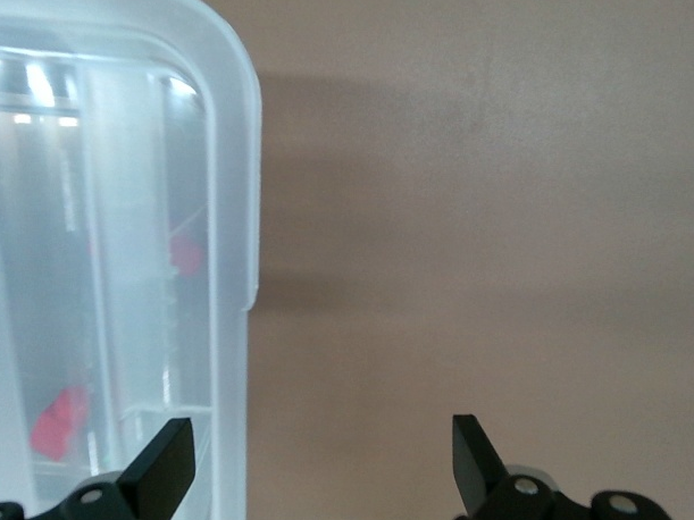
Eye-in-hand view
farther-by the spot at (293, 420) vs the spot at (210, 124):
8.6 inches
the spot at (344, 116) depth (from camera):
12.4 inches
d(the spot at (210, 124), the spot at (293, 420)):
11.5 inches
the spot at (562, 33) depth from viewpoint:
11.7 inches
the spot at (519, 250) depth (from camera):
13.4 inches
the spot at (237, 128) distance to camera:
5.9 inches
